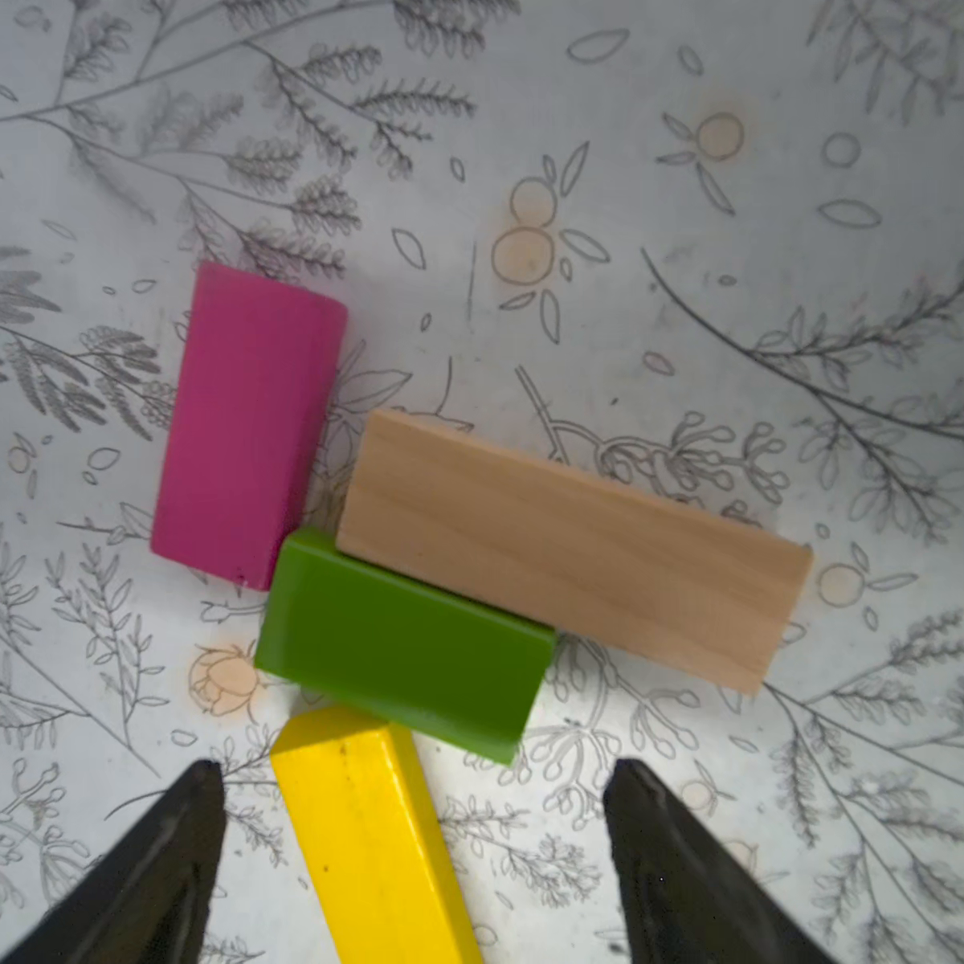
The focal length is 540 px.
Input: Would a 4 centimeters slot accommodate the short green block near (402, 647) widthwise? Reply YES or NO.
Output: YES
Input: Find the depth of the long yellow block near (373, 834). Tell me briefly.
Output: Estimated at 12.3 centimeters.
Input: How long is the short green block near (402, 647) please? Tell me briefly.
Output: Looks like 6.0 centimeters.
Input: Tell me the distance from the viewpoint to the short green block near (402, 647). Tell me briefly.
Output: 11.6 centimeters or so.
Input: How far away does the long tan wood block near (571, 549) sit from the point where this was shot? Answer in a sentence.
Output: The camera is 10.8 centimeters from the long tan wood block near (571, 549).
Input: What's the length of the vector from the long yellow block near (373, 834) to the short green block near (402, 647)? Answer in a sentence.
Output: My estimate is 4.3 centimeters.
